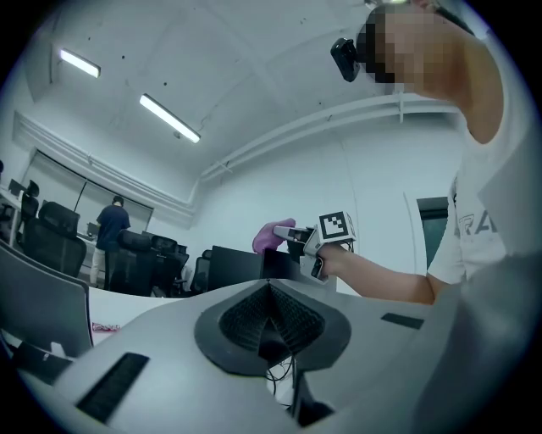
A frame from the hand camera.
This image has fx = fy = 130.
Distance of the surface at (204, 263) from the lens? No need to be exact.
Close to 194 centimetres.
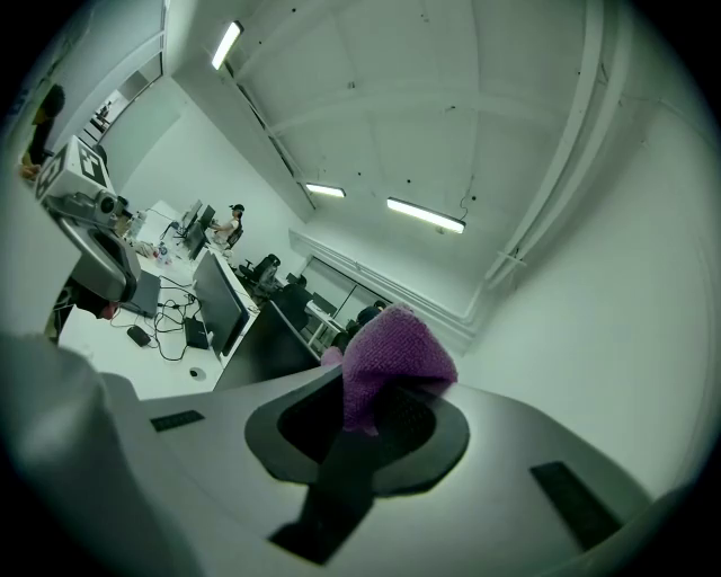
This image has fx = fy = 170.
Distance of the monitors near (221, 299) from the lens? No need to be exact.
Close to 68 centimetres.
